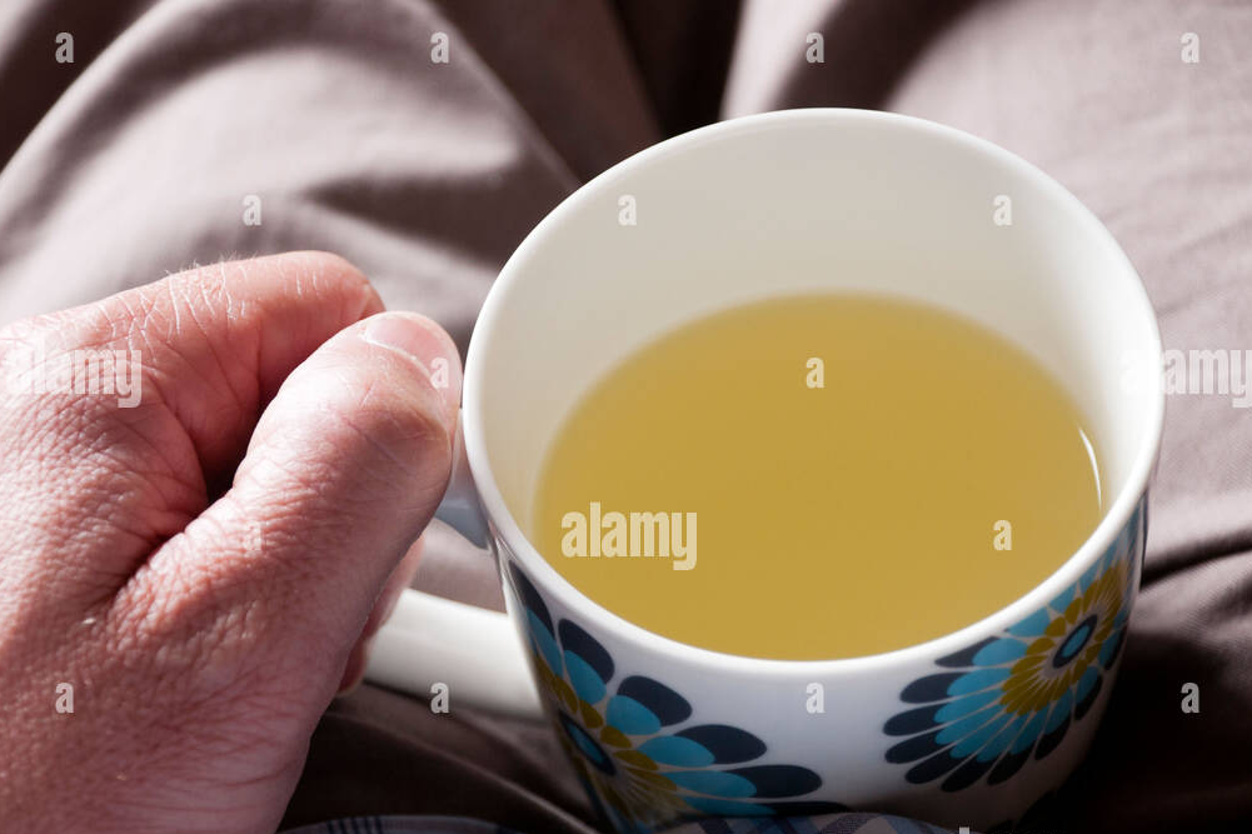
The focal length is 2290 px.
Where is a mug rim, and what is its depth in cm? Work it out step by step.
Location: (846, 664)
Endpoints: (460, 415), (1163, 415)
Span in pixels = 1163 − 460 = 703 px
Physical span ≈ 8.5 cm
Depth = focal length × physical span / span in pixels = 2290 × 8.5 / 703 = 27.7 cm
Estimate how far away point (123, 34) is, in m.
0.398
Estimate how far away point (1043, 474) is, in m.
0.320
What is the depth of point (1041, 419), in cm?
32.6
